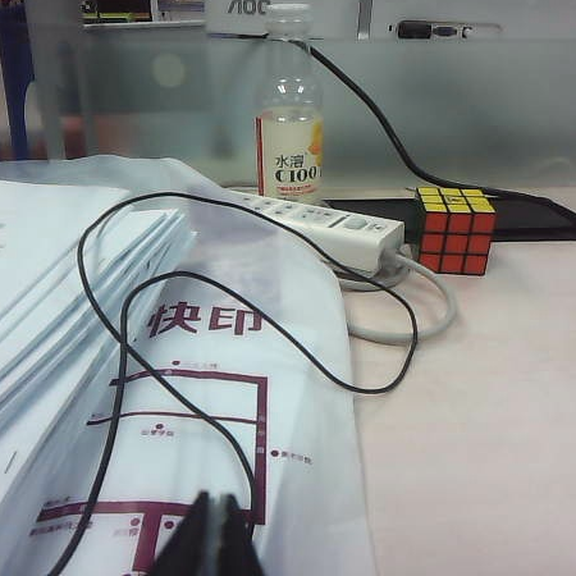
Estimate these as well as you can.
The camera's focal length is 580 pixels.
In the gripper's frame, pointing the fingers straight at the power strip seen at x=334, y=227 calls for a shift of 56 mm to the right and 121 mm down.
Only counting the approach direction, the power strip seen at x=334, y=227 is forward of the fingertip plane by 372 mm.
